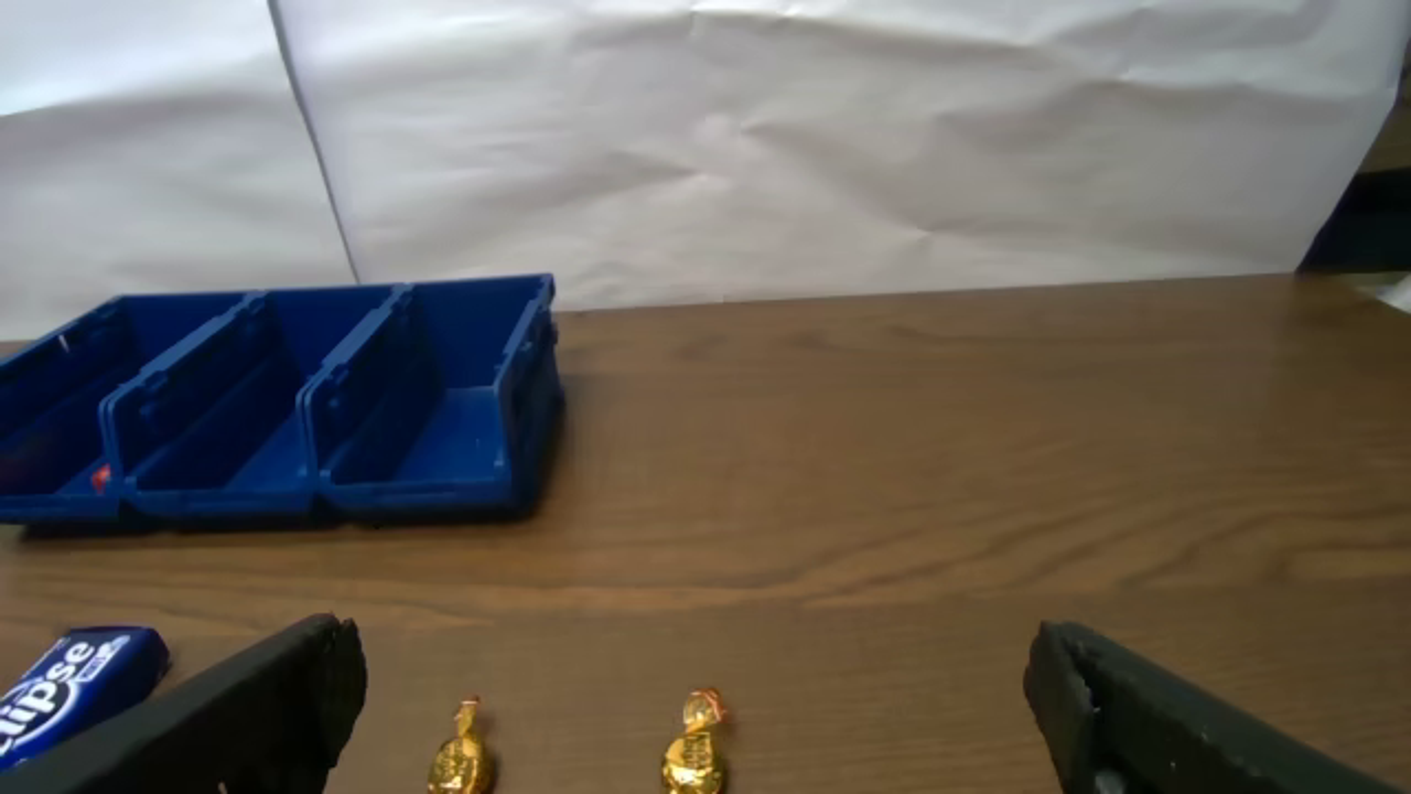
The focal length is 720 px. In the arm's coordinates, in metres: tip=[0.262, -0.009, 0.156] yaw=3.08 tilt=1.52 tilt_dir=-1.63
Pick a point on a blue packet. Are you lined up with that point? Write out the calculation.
Blue packet: pixel (95, 676)
Spot straight below the gripper: below the image
Error right in the image ≈ -0.248 m
Error up in the image ≈ 0.111 m
Image right, in the arm's axes = (cos(yaw), sin(yaw)) = (cos(3.08), sin(3.08)) = (-0.998, 0.062)
Image up, in the arm's axes = (-sin(yaw), cos(yaw)) = (-0.062, -0.998)
Move = error right × image right + error up × image up = -0.248 × (-0.998, 0.062) + 0.111 × (-0.062, -0.998) = (0.241, -0.126) m
Goal = tip + move = (0.262, -0.009) + (0.241, -0.126) = (0.503, -0.135) m
Distance to move = √(0.241² + (-0.126)²) = 0.272 m
Lined up (within 0.02 m)? 0.272 ≥ 0.02, so no
